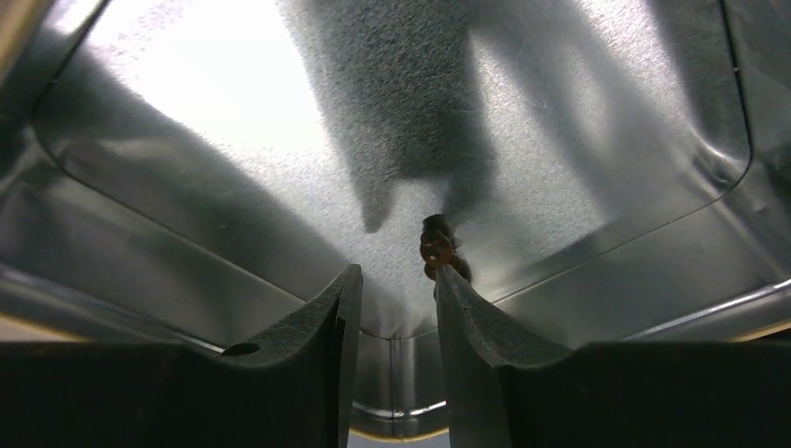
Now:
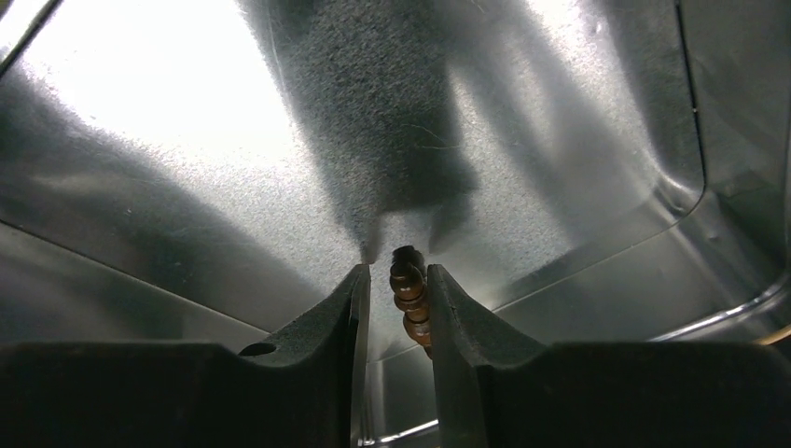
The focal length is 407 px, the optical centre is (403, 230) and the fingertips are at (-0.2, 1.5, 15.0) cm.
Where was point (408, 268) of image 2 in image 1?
[438, 235]
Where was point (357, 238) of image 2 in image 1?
[389, 205]
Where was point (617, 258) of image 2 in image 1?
[656, 234]
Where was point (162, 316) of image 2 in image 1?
[209, 277]
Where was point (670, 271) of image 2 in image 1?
[712, 246]
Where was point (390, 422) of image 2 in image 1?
[419, 396]
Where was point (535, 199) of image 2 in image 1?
[566, 167]
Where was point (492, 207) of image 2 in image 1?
[522, 175]
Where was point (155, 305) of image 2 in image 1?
[202, 266]
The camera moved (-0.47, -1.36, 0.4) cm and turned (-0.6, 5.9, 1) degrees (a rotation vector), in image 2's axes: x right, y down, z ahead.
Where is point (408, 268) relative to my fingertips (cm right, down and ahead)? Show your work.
Match in image 1: (438, 235)
Lens distortion: small
Corrected for the turn = (438, 235) rotated by (0.6, -5.9, -1) degrees = (396, 230)
Parallax in y = 230 - 268 = -38 px
Pixels from centre = 230 - 230 = 0 px
Depth = (focal length * move down - pixels from centre * move ahead) / parallax = (407 * (-1.36) - 0 * 0.4) / (-38) = (-553.52 - 0) / (-38) = -553.52 / (-38) = 14.6 cm
Right of the camera = (x - centre x) * depth / focal length = (408 - 403) * 14.6 / 407 = 0.2 cm
Down from the camera = (y - centre y) * depth / focal length = (268 - 230) * 14.6 / 407 = 1.4 cm
Offset = (right, down, depth) - fingertips = (0.2, 1.4, 14.6) - (-0.2, 1.5, 15.0) = (0.4, -0.1, -0.4) cm
Is that point where the fingertips would close? yes
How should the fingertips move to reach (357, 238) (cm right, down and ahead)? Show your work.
Match in image 1: (389, 205)
Lens distortion: small
Corrected for the turn = (389, 205) rotated by (0.6, -5.9, -1) degrees = (346, 201)
Parallax in y = 201 - 238 = -37 px
Pixels from centre = 201 - 230 = -29 px
Depth = (focal length * move down - pixels from centre * move ahead) / parallax = (407 * (-1.36) - (-29) * 0.4) / (-37) = (-553.52 - (-11.6)) / (-37) = -541.92 / (-37) = 14.6 cm
Right of the camera = (x - centre x) * depth / focal length = (357 - 403) * 14.6 / 407 = -1.7 cm
Down from the camera = (y - centre y) * depth / focal length = (238 - 230) * 14.6 / 407 = 0.3 cm
Offset = (right, down, depth) - fingertips = (-1.7, 0.3, 14.6) - (-0.2, 1.5, 15.0) = (-1.5, -1.2, -0.4) cm
Is that point where the fingertips would close? maybe
